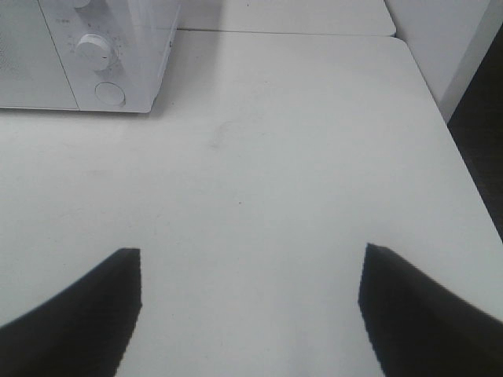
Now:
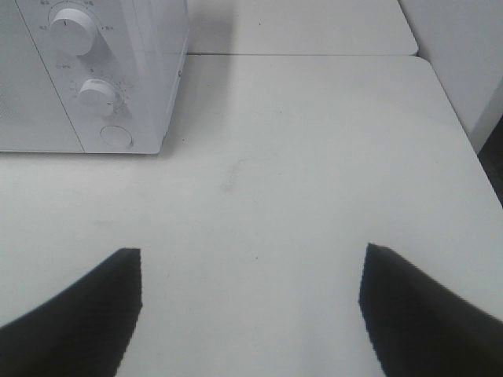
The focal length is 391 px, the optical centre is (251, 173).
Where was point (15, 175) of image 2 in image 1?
[12, 130]
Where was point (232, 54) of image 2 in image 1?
[220, 31]
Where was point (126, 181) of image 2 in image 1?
[118, 137]
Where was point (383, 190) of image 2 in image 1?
[358, 149]
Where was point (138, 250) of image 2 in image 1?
on the gripper
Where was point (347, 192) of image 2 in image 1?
[325, 150]
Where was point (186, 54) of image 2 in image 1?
[177, 28]
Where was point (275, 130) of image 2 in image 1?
[260, 97]
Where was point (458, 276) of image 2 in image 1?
[423, 220]
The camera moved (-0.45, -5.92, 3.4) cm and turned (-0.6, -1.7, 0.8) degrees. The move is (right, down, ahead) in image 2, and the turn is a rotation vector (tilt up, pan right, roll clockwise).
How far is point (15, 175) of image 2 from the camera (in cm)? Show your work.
Same point in image 1: (12, 130)
Lens distortion: small
Without the rotation = (12, 130) rotated by (0.6, 1.7, -0.8) degrees = (27, 130)
Disparity in y = 130 - 175 = -45 px
Pixels from centre = 130 - 173 = -43 px
Depth = (focal length * move down - pixels from centre * move ahead) / disparity = (391 * (-5.92) - (-43) * 3.4) / (-45) = (-2314.72 - (-146.2)) / (-45) = -2168.52 / (-45) = 48.2 cm
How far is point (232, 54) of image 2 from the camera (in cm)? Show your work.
Same point in image 1: (220, 31)
Lens distortion: small
Without the rotation = (220, 31) rotated by (0.6, 1.7, -0.8) degrees = (230, 27)
Disparity in y = 27 - 54 = -27 px
Pixels from centre = 27 - 173 = -146 px
Depth = (focal length * move down - pixels from centre * move ahead) / disparity = (391 * (-5.92) - (-146) * 3.4) / (-27) = (-2314.72 - (-496.4)) / (-27) = -1818.32 / (-27) = 67.3 cm
